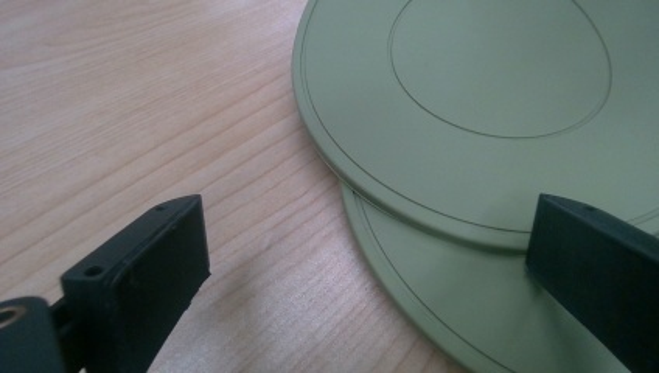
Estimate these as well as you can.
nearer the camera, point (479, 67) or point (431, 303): Point (431, 303)
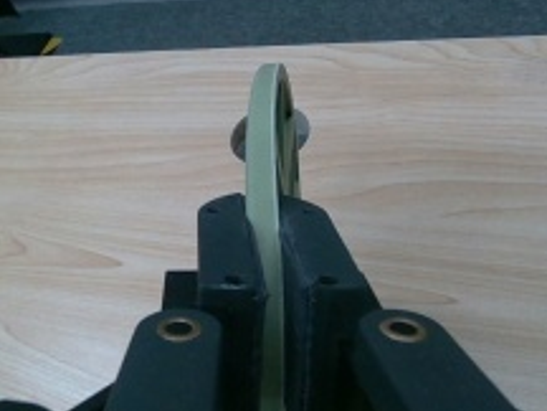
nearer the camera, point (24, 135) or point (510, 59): Point (510, 59)
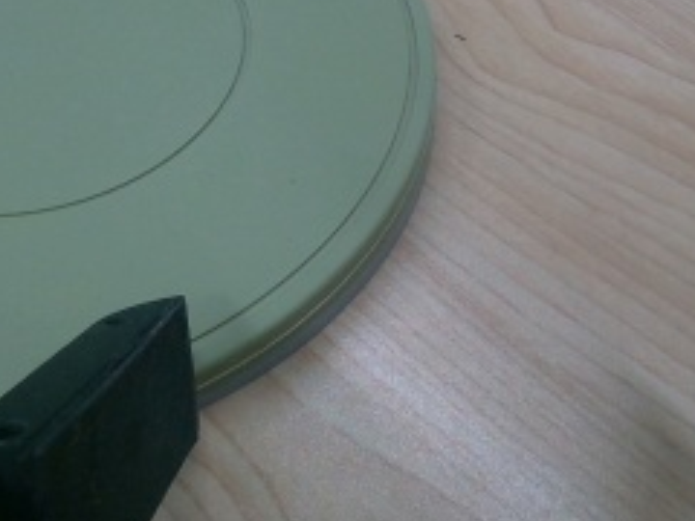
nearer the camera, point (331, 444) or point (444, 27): Point (331, 444)
